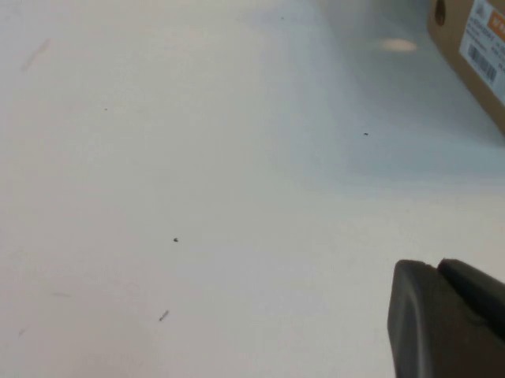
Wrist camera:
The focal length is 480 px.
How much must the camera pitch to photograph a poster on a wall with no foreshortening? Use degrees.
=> 42 degrees
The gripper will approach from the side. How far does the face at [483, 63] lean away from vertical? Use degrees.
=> 0 degrees
